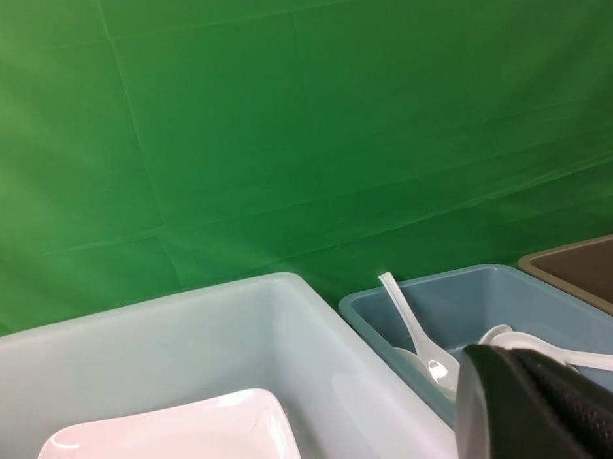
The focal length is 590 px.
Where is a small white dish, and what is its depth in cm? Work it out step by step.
Position in the image: (227, 427)
Endpoints: (79, 424), (288, 424)
Apparent size = 288 - 79 = 209 px
Actual size ~ 21.5 cm
Depth = focal length * actual size / apparent size = 590 * 21.5 / 209 = 60.7 cm
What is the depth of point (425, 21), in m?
0.638
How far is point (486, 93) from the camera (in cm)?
68.3
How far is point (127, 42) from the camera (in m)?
0.557
